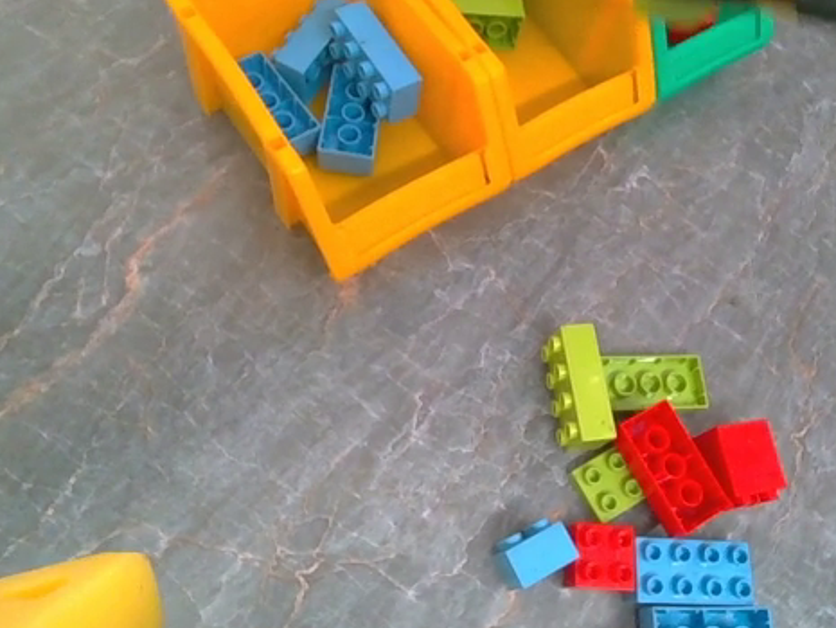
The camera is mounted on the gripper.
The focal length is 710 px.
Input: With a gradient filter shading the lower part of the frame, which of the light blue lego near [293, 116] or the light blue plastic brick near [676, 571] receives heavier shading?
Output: the light blue plastic brick
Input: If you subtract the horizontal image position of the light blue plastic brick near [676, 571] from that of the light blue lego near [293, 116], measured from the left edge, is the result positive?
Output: no
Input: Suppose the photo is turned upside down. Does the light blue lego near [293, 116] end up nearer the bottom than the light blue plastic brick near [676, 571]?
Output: yes
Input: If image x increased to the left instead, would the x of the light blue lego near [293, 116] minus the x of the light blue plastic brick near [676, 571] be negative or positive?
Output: positive
